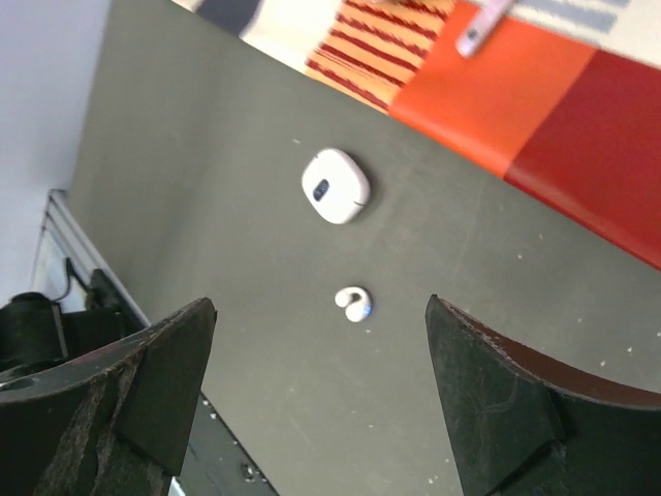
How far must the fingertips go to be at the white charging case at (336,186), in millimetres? 161 mm.
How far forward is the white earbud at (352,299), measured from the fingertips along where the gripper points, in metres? 0.093 m.
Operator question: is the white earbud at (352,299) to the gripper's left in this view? No.
